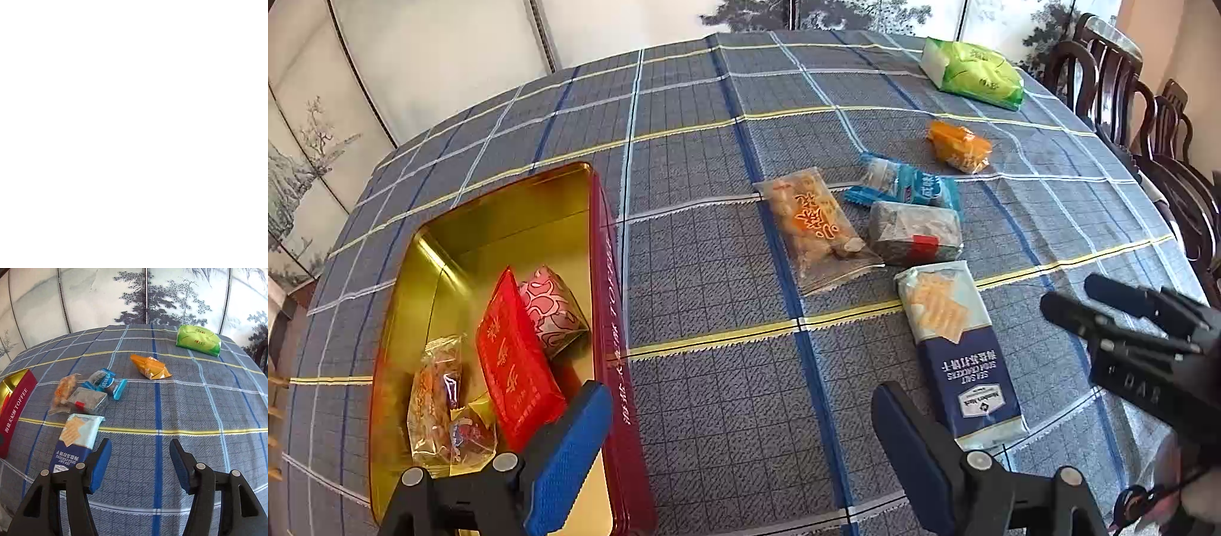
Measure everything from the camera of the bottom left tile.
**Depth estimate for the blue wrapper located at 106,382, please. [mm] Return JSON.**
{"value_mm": 207}

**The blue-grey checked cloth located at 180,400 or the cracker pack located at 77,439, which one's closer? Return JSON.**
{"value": "cracker pack"}

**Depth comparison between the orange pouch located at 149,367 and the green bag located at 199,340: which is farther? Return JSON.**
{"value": "green bag"}

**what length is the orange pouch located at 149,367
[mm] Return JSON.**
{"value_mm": 86}

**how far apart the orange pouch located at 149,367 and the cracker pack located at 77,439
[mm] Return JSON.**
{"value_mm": 172}

